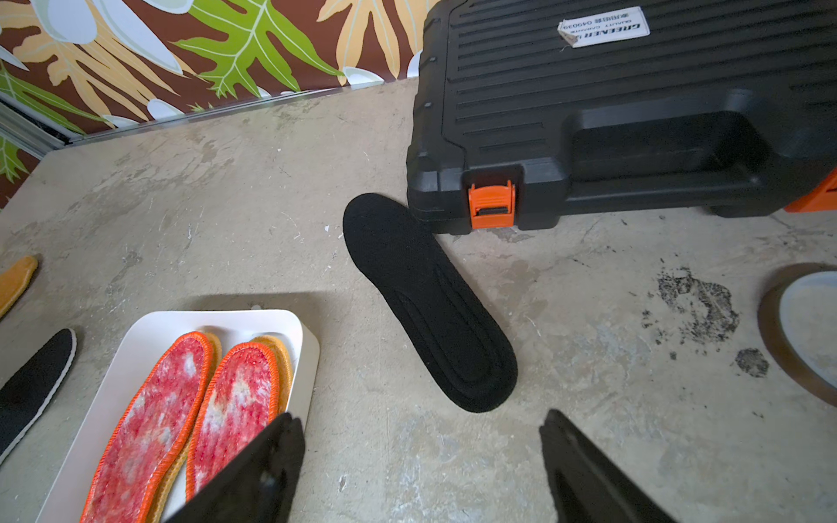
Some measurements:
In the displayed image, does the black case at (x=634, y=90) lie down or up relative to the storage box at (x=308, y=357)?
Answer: Up.
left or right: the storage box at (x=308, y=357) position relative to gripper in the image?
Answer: Left.
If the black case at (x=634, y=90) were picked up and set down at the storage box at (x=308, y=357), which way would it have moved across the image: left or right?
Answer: Left.
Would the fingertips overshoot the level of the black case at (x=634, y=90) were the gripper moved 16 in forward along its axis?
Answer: Yes.
